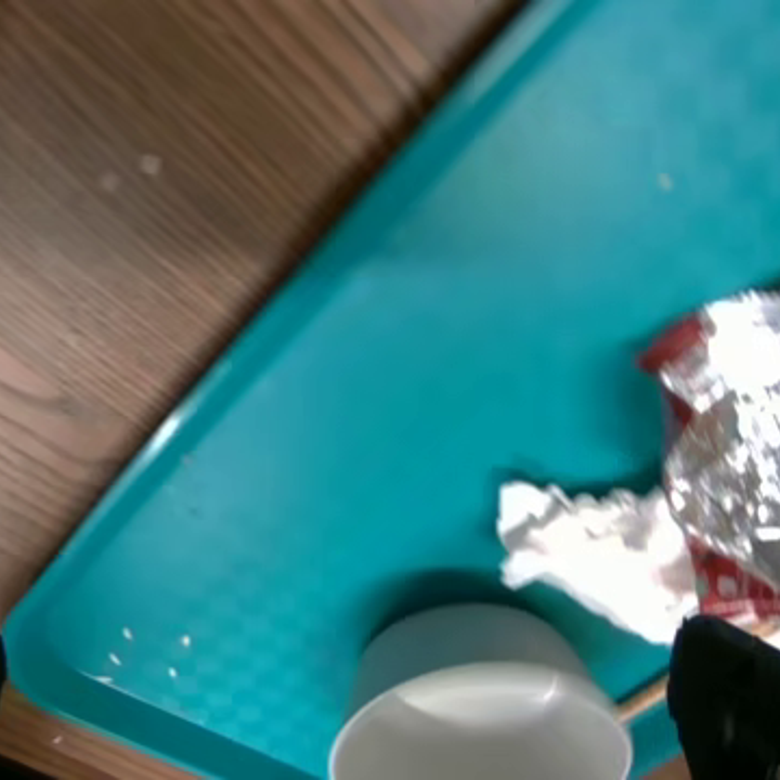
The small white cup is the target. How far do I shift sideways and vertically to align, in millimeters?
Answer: Needs 64 mm to the right and 193 mm down to point at the small white cup.
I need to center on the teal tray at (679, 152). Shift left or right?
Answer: Pretty sure it's right.
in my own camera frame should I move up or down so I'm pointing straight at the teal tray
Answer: Up, toward the teal tray.
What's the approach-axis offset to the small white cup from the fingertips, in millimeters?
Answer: Approximately 149 mm.
